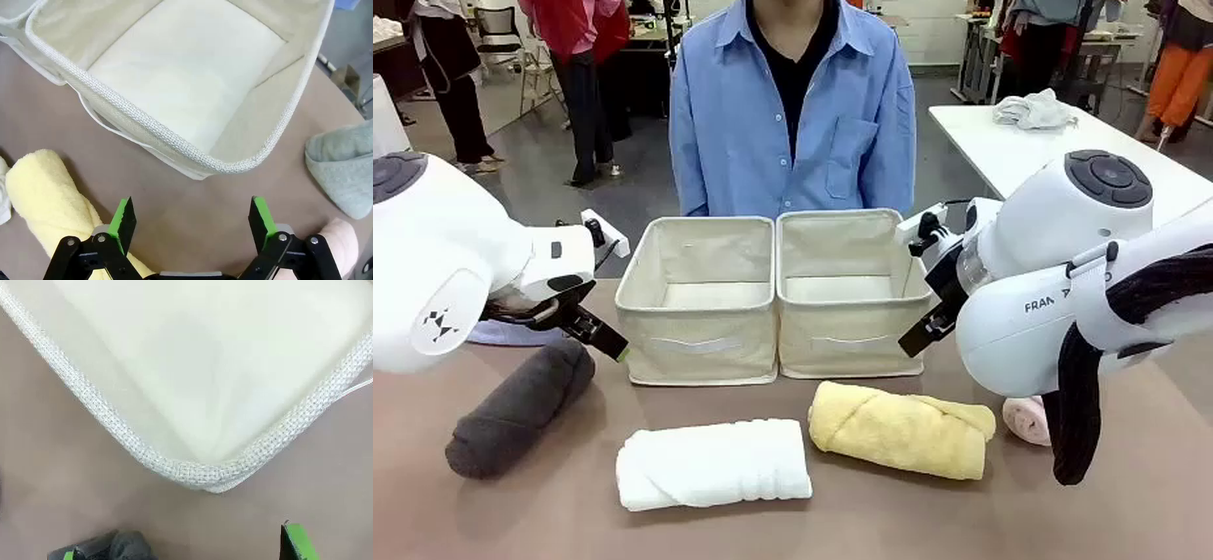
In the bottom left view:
Operator: Pixel (177, 300) vs pixel (371, 554): is the first one farther from the camera?
1: No 2: Yes
Robot: 2
Operator: Quick sanity check: pixel (0, 379) more than 0.2 m out from the camera?
1: No 2: Yes
Robot: 2
Operator: Checking: how far is pixel (278, 353) from my camera right now?
1: 0.117 m 2: 0.249 m 3: 0.530 m
Robot: 2
